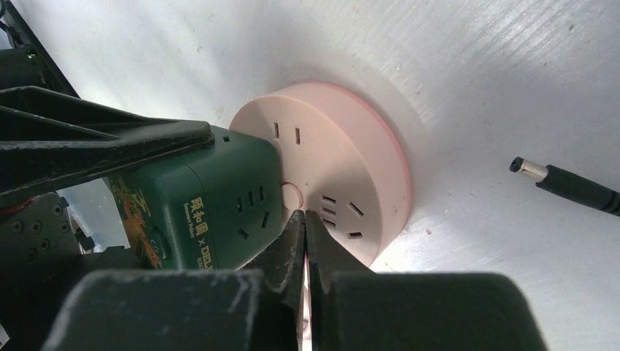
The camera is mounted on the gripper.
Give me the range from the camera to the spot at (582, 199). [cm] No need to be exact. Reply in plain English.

Measured from the camera, the spot at (582, 199) is 10cm away.

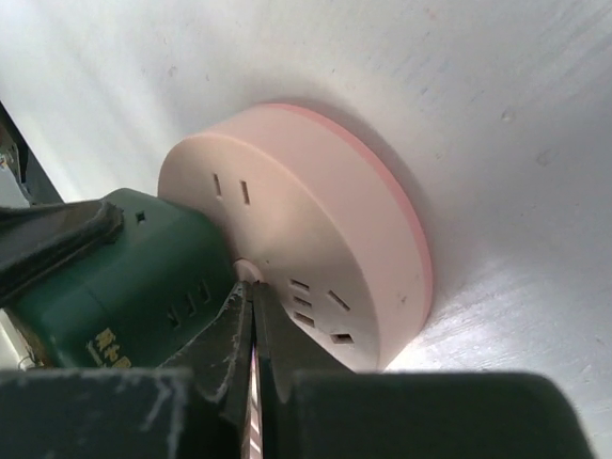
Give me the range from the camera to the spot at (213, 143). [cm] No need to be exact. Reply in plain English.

Measured from the camera, the spot at (213, 143) is 13cm away.

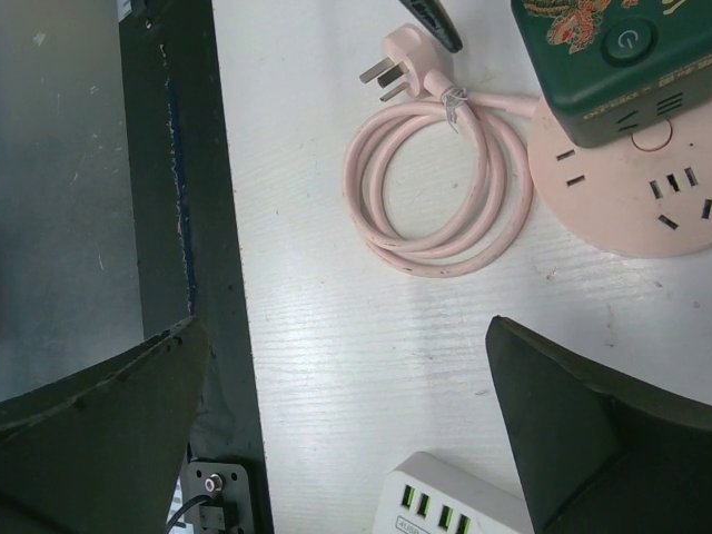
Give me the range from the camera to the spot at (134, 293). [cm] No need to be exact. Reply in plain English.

Measured from the camera, the spot at (134, 293) is 43cm away.

